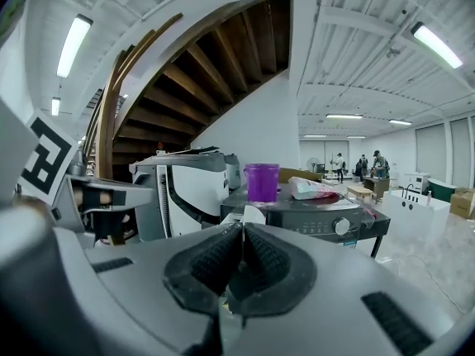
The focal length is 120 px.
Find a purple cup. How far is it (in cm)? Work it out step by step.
Location: (263, 181)
Edge pixels: (247, 182), (277, 182)
Apparent size = 277 - 247 = 30 px
Actual size ≈ 13.5 cm
Depth = focal length · actual size / apparent size = 120 · 13.5 / 30 = 54.0 cm
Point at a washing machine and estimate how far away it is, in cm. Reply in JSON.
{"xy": [311, 215], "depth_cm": 39.8}
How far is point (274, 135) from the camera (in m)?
1.86
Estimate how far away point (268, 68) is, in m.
1.57
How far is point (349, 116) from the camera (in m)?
2.76
